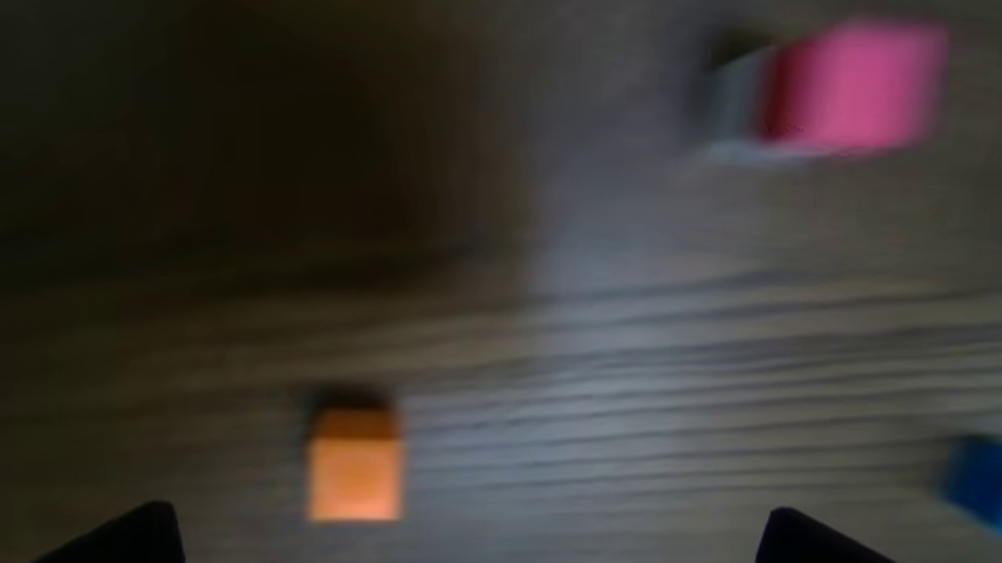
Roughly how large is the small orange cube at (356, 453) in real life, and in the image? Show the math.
Physical size ≈ 3.4 cm
Endpoints: (356, 408), (356, 519)
Size in pixels = 519 − 408 = 111 px
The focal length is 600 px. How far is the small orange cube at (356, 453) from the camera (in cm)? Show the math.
Depth = focal length × physical size ÷ size in pixels = 600 × 3.4 ÷ 111 = 18.4 cm
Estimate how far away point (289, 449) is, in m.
0.197
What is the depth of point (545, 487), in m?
0.210
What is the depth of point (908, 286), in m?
0.208
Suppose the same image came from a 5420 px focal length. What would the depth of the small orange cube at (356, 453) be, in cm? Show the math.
Depth = focal length × physical size ÷ size in pixels = 5420 × 3.4 ÷ 111 = 166.0 cm
